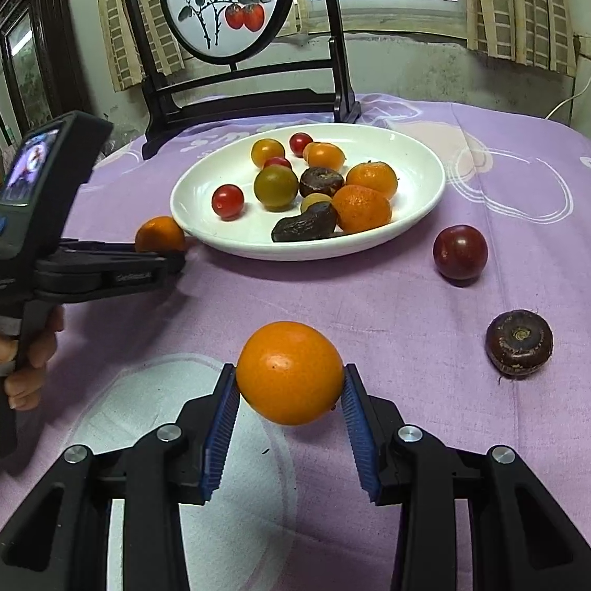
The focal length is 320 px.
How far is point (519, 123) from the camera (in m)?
0.365
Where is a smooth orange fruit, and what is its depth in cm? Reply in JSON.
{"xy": [290, 372], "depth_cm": 10.1}
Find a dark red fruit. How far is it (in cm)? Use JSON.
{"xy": [461, 252], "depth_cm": 18.5}
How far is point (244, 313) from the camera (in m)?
0.214
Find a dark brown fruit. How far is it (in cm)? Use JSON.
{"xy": [519, 337], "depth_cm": 14.5}
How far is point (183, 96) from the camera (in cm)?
110.4
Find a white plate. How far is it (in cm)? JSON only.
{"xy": [351, 139], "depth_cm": 34.9}
